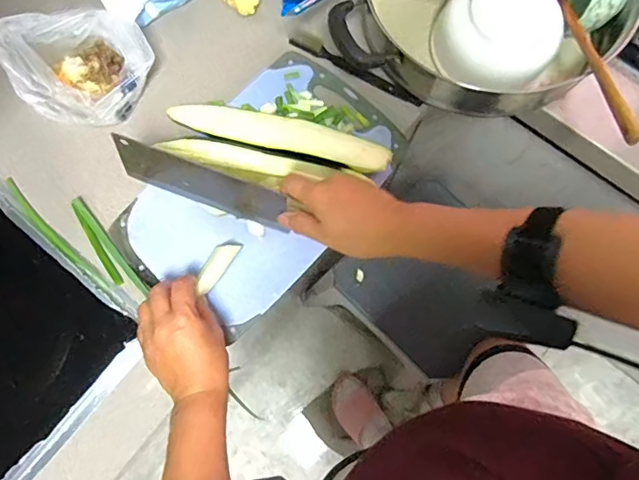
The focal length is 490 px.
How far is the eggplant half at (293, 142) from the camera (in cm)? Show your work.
Edges: (169, 108), (392, 160)
Physical size ≈ 27.8 cm
Size in the image = sqrt((392 - 169)^2 + (160 - 108)^2) = 229 px
Distance = focal length * physical size / size in the image = 490 * 27.8 / 229 = 59.5 cm
